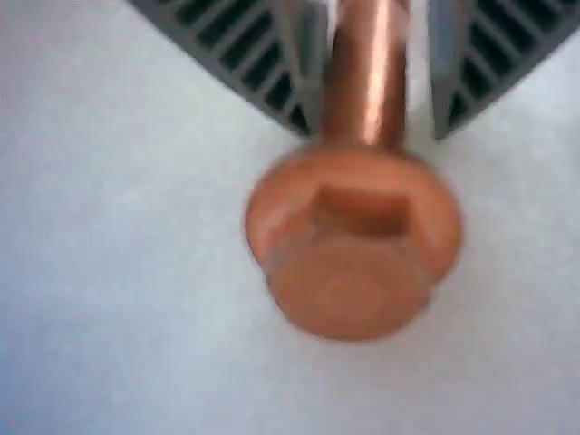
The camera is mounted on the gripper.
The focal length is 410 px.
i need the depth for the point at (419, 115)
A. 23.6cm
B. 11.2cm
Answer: B
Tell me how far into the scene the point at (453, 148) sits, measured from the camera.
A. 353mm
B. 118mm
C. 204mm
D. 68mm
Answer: B
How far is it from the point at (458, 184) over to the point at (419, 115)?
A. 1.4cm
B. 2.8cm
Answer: B
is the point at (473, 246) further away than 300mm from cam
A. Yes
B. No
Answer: B
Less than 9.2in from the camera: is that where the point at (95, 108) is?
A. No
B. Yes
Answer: B
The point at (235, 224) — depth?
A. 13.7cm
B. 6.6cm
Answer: A
